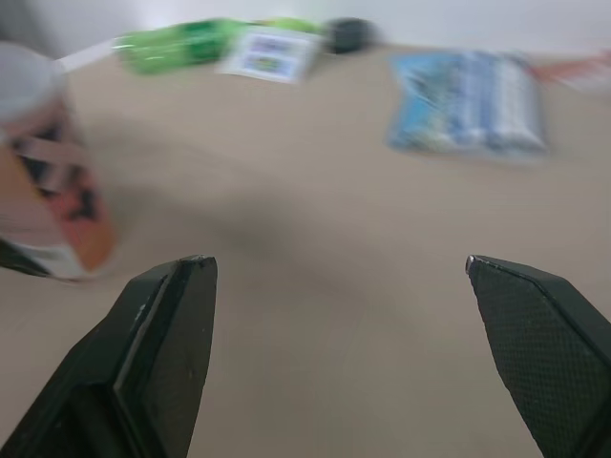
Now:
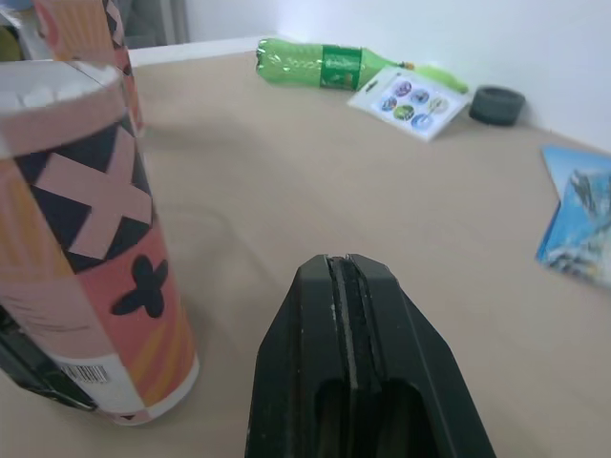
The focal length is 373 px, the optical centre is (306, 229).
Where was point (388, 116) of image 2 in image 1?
[256, 72]
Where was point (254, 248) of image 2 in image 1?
[157, 206]
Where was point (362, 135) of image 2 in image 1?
[235, 93]
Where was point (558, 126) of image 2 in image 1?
[399, 37]
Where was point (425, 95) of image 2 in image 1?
[282, 44]
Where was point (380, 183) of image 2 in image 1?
[255, 127]
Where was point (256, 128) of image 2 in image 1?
[139, 116]
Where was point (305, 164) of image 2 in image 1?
[188, 132]
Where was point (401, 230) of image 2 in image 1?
[276, 155]
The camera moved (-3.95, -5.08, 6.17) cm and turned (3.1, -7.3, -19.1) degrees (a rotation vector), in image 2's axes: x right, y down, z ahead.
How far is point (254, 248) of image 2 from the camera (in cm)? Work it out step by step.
In image 1: (157, 206)
Lens distortion: small
Corrected for the turn = (157, 206) rotated by (-3.1, 7.3, 19.1) degrees = (221, 189)
Disparity in y = 189 - 248 = -59 px
Pixels from centre = 189 - 229 = -40 px
Depth = (focal length * move down - pixels from centre * move ahead) / disparity = (373 * (-5.08) - (-40) * 6.17) / (-59) = (-1894.84 - (-246.8)) / (-59) = -1648.04 / (-59) = 27.9 cm
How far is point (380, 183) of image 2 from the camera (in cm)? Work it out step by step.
In image 1: (255, 127)
Lens distortion: small
Corrected for the turn = (255, 127) rotated by (-3.1, 7.3, 19.1) degrees = (335, 145)
Disparity in x = 335 - 380 = -45 px
Pixels from centre = 335 - 306 = 29 px
Depth = (focal length * move right - pixels from centre * move ahead) / disparity = (373 * (-3.95) - 29 * 6.17) / (-45) = (-1473.35 - 178.93) / (-45) = -1652.28 / (-45) = 36.7 cm
